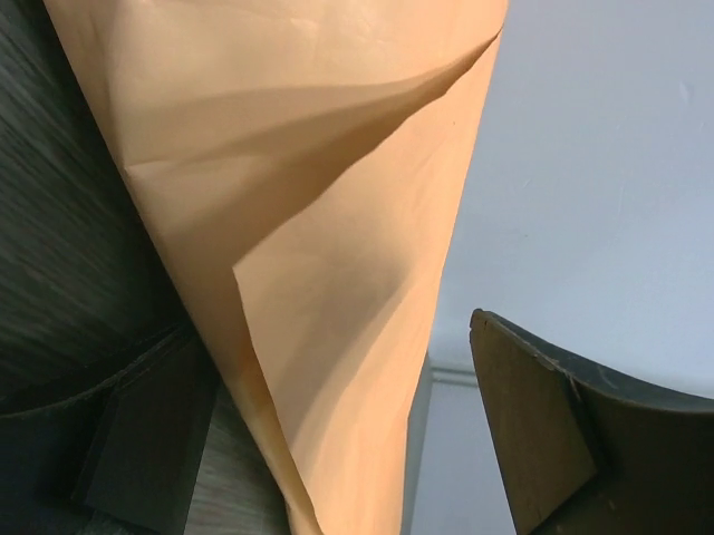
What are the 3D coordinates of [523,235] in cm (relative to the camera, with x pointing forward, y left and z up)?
(43.7, -16.6, 3.4)

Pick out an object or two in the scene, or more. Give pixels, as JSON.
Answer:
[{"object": "paper", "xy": [324, 222]}]

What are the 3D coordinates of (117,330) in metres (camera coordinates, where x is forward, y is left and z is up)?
(0.115, 0.064, -0.016)

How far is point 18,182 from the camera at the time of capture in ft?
0.29

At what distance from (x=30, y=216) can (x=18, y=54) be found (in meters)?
0.03

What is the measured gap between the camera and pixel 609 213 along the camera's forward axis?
1.276 feet

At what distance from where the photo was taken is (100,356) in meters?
0.11

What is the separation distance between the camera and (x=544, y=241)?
1.432 ft

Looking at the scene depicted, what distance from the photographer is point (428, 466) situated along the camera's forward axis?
0.67m

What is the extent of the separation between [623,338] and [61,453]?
615mm

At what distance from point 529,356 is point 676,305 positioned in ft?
1.58

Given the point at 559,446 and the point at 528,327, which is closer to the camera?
the point at 559,446

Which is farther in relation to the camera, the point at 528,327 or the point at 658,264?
the point at 528,327

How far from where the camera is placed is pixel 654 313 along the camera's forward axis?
492 mm

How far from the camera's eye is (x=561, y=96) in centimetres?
31.2

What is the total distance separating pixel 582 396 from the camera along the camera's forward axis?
80mm

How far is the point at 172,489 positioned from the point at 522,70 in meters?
0.32
